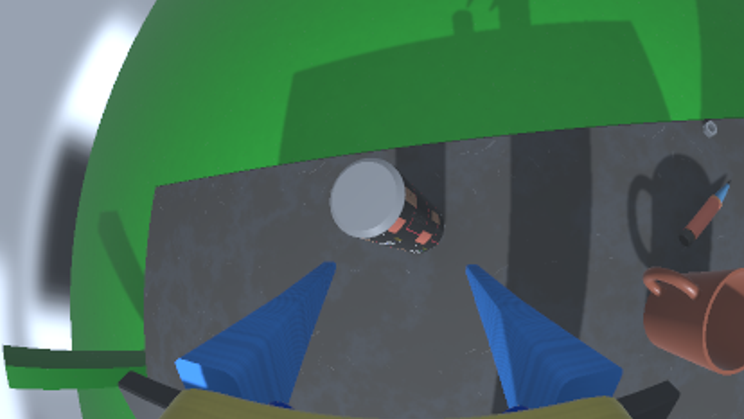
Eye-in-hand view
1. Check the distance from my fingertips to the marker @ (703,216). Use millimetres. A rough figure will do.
About 305 millimeters from the marker @ (703,216).
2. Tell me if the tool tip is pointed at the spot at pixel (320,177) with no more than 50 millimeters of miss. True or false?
False
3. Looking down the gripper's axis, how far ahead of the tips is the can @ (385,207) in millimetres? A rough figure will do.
67 millimeters from the fingertips.
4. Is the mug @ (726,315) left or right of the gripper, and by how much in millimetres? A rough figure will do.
282 millimeters to the right, more or less.
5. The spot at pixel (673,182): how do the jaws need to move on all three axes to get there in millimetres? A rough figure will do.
278 millimeters to the right, 18 millimeters up and 122 millimeters forward in the gripper frame.
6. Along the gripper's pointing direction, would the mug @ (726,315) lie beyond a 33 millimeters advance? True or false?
False
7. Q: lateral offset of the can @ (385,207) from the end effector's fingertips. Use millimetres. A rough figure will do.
Approximately 10 millimeters to the left.
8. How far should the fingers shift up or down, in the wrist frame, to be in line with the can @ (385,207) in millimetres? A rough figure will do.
Move 11 millimeters up.
